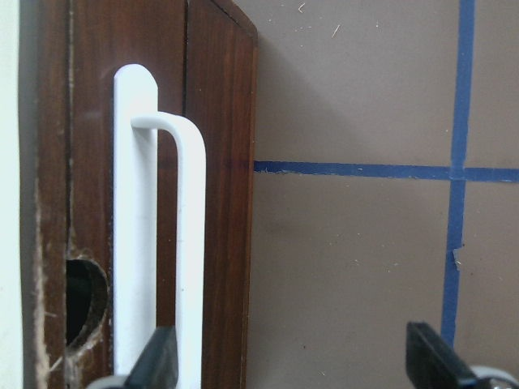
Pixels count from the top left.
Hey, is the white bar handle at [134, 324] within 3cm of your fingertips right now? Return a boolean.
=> false
